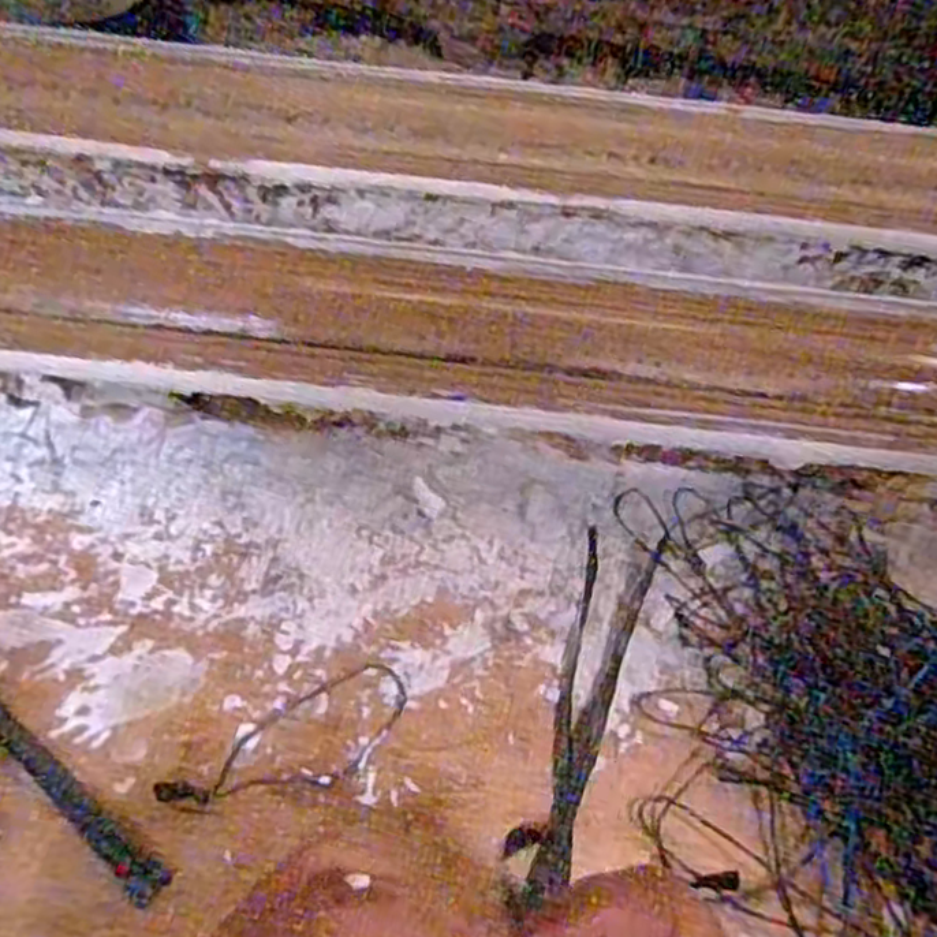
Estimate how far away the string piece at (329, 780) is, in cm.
39.2
